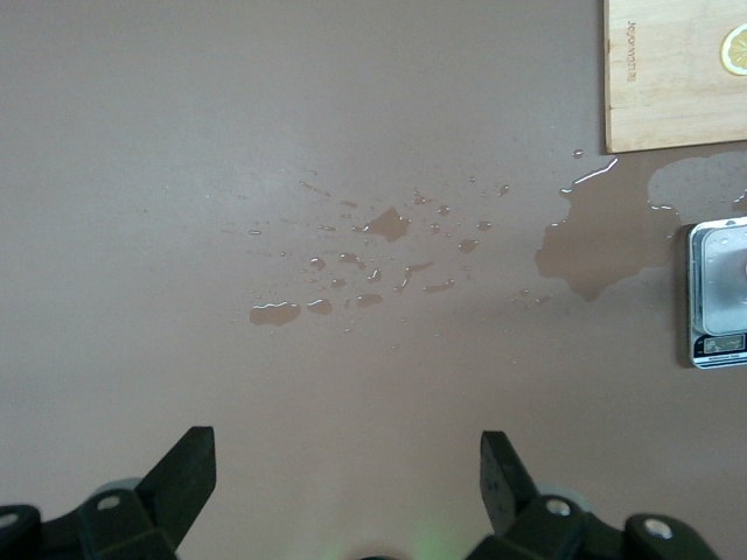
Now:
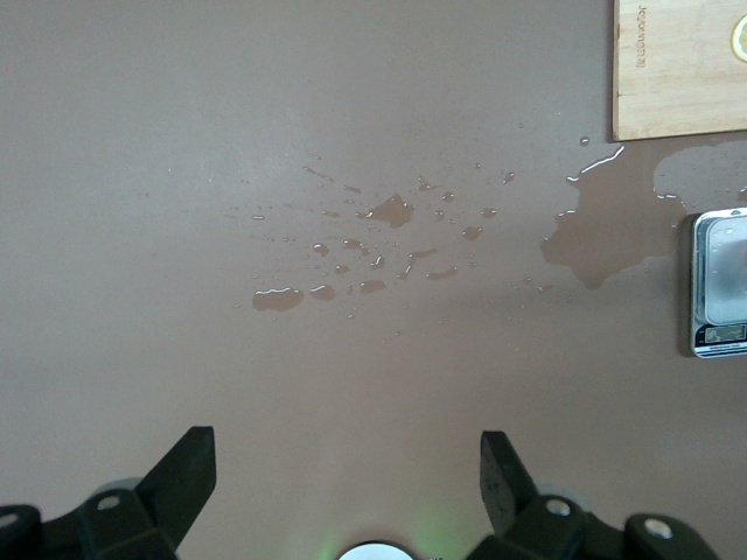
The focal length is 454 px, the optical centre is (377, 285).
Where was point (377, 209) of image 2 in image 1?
[373, 223]
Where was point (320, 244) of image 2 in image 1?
[317, 258]
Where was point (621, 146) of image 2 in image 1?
[615, 158]
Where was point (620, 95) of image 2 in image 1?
[612, 108]
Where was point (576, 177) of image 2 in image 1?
[569, 189]
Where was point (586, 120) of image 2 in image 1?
[579, 133]
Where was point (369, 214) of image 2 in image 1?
[365, 228]
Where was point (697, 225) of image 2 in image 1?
[692, 236]
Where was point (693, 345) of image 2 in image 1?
[693, 356]
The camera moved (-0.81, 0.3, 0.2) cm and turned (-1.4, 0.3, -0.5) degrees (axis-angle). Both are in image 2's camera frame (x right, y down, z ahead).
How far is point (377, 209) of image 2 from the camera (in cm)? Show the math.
Same point in image 1: (373, 223)
Lens distortion: small
Without the rotation = (373, 223) rotated by (1.4, -0.3, 0.5) degrees = (371, 212)
Disparity in x = 371 − 377 = -6 px, too small to triangulate
Estimated depth ≈ 60.7 cm
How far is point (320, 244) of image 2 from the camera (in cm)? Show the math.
Same point in image 1: (317, 258)
Lens distortion: small
Without the rotation = (317, 258) rotated by (1.4, -0.3, 0.5) degrees = (315, 246)
Disparity in x = 315 − 320 = -5 px, too small to triangulate
Estimated depth ≈ 61.8 cm
